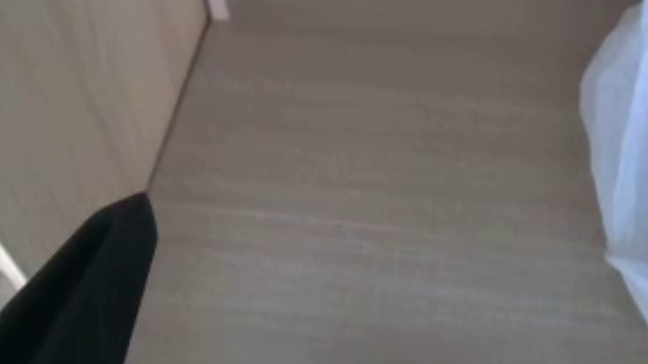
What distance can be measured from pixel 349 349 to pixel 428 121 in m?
0.200

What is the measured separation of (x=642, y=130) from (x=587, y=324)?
0.408ft

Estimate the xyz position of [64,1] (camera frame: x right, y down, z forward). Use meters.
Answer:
(-0.134, -0.093, 0.412)

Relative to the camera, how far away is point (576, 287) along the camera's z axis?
0.485 meters

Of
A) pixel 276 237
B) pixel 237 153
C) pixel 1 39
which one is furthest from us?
pixel 237 153

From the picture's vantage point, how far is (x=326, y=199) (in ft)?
1.764

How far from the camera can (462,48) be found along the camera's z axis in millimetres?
630

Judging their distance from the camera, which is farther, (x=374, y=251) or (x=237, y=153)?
(x=237, y=153)

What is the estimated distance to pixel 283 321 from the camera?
0.478 metres

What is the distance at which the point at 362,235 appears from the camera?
1.694ft

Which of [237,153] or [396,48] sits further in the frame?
[396,48]

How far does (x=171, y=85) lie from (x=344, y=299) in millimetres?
217

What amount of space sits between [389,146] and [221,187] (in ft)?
0.413

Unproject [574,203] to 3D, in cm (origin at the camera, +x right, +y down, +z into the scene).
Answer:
(17.5, 1.6, 52.8)

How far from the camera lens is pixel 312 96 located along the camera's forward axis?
0.601 metres

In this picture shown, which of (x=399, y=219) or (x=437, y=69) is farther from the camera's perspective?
(x=437, y=69)

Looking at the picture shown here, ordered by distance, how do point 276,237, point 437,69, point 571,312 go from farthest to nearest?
point 437,69 → point 276,237 → point 571,312

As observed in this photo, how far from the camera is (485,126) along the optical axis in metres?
0.576

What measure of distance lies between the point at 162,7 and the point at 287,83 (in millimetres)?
112

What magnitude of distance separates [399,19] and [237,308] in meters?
0.300

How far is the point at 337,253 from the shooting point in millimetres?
509

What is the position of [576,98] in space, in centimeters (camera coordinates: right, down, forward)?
(19.6, -6.4, 59.0)

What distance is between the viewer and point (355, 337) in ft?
1.537
